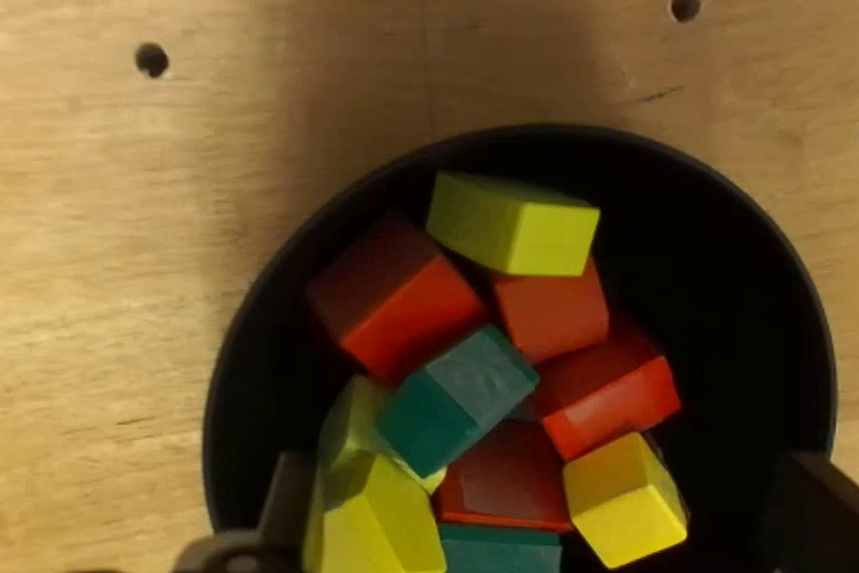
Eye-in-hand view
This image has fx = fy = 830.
If a detector's box for the yellow block at pixel 625,505 landed squarely on the red block at pixel 394,301, is the box displaced to the left or right of where it belongs?
Answer: left
If you average the pixel positions of the yellow block at pixel 625,505 and the green block at pixel 460,394, is the result to the left or right of the yellow block at pixel 625,505?
Answer: left
If the photo were a map with north at the top, would the yellow block at pixel 625,505 be north of the green block at pixel 460,394?
Answer: no
If this photo were flipped left to right, which half would the part of the black bowl at pixel 701,270 appear in, right or left?
Answer: left
